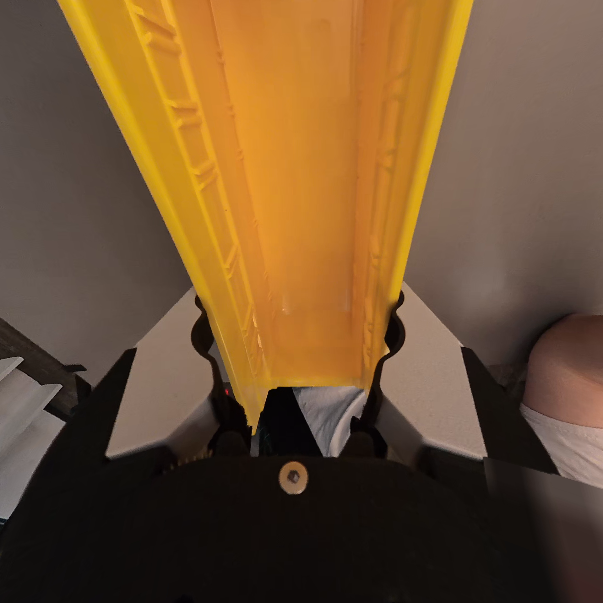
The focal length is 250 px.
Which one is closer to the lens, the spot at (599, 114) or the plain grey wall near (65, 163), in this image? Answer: the spot at (599, 114)
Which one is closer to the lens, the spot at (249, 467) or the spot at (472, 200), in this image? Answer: the spot at (249, 467)
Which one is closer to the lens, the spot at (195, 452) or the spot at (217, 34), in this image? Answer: the spot at (195, 452)
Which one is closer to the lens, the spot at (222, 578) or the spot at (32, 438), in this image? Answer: the spot at (222, 578)
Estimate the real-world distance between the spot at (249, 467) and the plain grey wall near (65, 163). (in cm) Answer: about 36.7 cm
